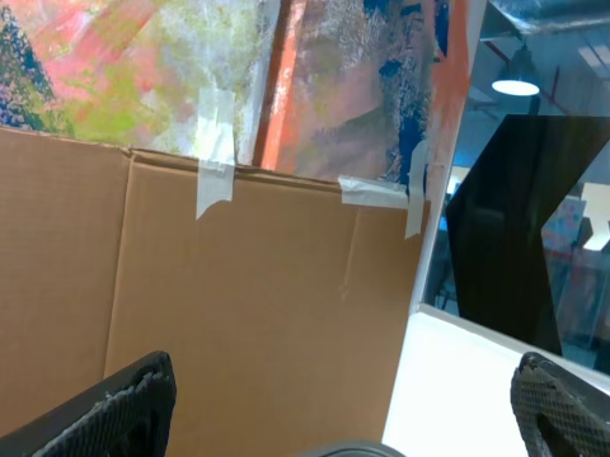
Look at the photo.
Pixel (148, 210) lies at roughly 488 mm from the camera.
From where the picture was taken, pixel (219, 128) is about 527 mm away.
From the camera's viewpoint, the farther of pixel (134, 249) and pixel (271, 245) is pixel (271, 245).
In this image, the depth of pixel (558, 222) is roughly 690 mm.
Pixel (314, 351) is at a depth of 711 mm.
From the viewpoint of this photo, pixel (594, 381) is 633 mm away.
